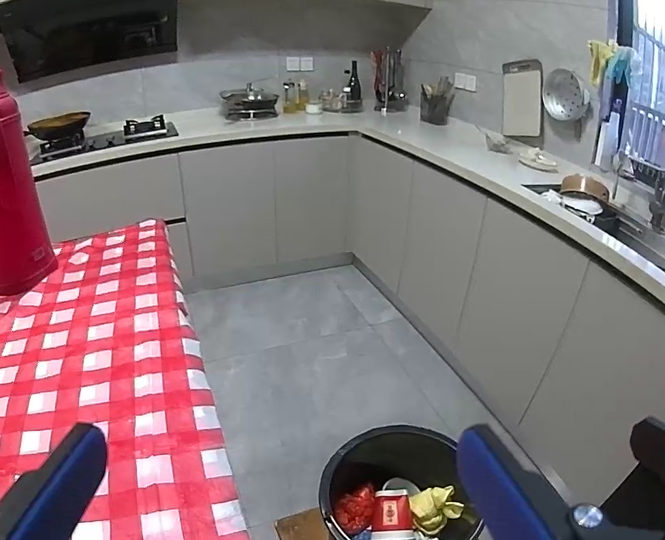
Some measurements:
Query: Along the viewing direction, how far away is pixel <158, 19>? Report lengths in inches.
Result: The estimated depth of pixel <158, 19> from the camera is 66.4 in.
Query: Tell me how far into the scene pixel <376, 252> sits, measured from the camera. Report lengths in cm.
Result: Pixel <376, 252> sits 209.8 cm from the camera.
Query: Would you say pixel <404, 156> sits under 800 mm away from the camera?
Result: No
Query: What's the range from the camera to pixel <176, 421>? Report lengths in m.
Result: The distance from the camera to pixel <176, 421> is 0.352 m.
